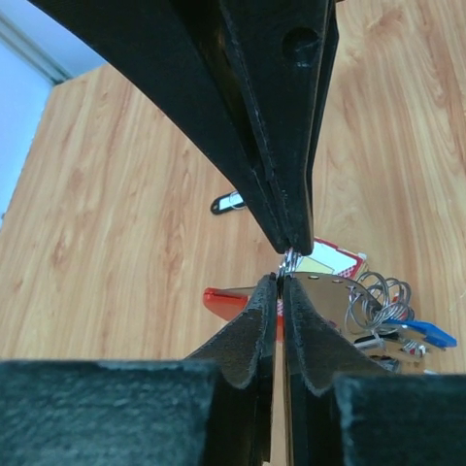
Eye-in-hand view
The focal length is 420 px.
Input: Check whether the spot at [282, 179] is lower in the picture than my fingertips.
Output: No.
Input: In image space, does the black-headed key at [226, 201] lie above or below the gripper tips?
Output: Above.
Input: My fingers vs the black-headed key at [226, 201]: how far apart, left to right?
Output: Left: 62 mm.
